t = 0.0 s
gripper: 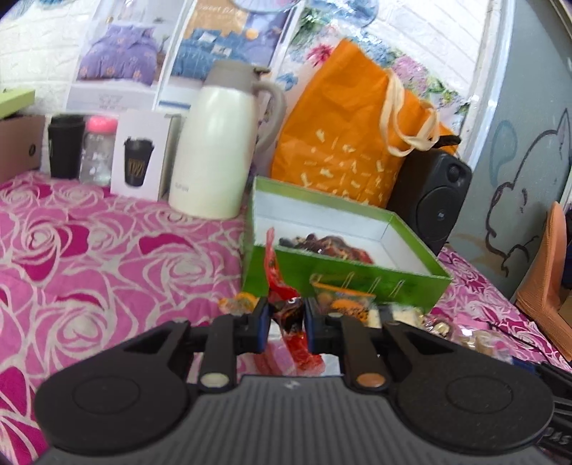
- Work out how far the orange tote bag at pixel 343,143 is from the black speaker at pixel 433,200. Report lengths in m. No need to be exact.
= 0.20
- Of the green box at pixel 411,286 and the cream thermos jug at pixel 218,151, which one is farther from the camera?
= cream thermos jug
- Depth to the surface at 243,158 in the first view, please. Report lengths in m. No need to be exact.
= 0.40
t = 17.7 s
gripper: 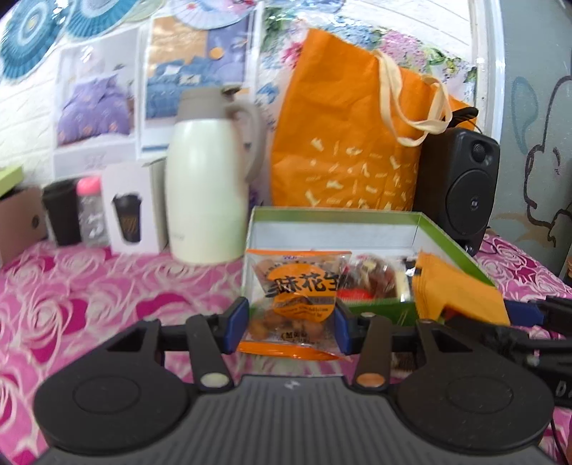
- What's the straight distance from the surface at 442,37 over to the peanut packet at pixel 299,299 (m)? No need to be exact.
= 0.62
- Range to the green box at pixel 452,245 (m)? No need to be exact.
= 0.33
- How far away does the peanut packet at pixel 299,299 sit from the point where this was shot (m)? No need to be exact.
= 0.13
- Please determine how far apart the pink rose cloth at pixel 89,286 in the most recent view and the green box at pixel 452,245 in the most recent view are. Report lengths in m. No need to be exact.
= 0.50
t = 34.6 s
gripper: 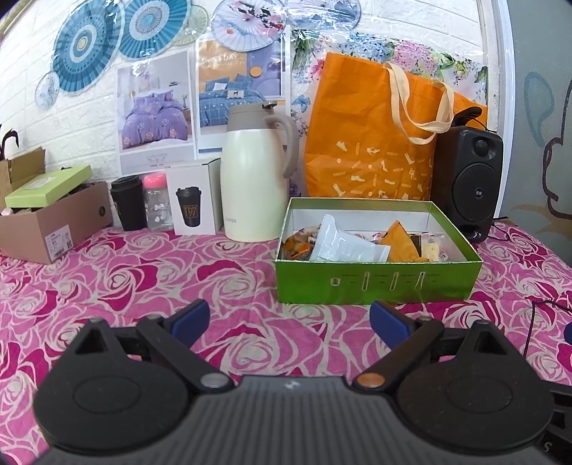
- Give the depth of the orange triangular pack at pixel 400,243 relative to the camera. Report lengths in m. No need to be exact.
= 0.34
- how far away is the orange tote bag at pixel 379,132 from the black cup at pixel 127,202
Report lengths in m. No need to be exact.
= 0.56
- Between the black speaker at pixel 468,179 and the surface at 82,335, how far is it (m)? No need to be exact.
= 0.54
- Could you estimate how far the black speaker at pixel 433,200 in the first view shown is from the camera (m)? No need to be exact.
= 0.46
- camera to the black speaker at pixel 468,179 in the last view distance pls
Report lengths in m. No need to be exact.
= 0.41
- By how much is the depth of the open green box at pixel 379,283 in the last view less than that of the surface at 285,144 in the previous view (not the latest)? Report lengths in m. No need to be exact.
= 0.05
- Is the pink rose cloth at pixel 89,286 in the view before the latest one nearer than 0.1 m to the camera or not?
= No
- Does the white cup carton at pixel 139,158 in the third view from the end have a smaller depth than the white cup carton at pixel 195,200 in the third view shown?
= Yes
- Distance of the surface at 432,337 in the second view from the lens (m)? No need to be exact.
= 0.08
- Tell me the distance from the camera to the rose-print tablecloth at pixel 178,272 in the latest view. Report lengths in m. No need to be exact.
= 0.39
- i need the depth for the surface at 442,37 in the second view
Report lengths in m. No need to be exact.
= 0.39
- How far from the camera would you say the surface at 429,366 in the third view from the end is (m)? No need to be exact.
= 0.06
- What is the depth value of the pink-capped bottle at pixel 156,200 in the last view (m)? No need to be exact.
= 0.53
